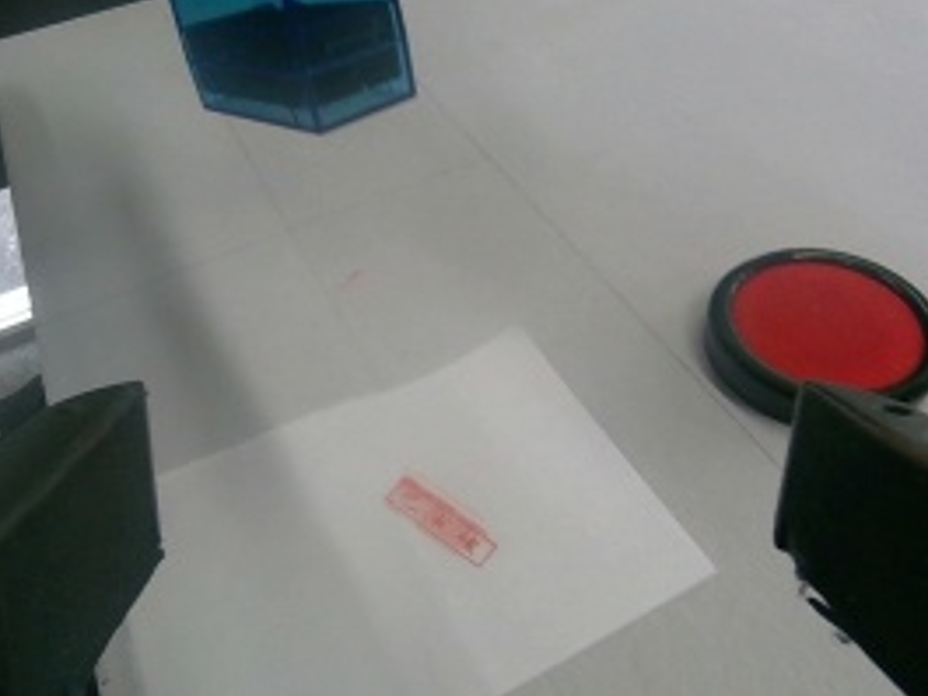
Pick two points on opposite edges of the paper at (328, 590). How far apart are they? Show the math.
True span ≈ 14.8 cm
Endpoints: (144, 683), (614, 448)
Apparent span = √((614 - 144)² + (683 - 448)²) = 525 px
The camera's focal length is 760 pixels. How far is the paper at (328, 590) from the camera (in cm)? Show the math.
Depth = focal length × true span / apparent span = 760 × 14.8 / 525 = 21.4 cm
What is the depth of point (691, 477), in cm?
22.2
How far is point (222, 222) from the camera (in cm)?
31.8
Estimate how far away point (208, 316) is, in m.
0.284
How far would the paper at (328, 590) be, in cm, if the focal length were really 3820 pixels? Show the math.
Depth = focal length × true span / apparent span = 3820 × 14.8 / 525 = 107.7 cm
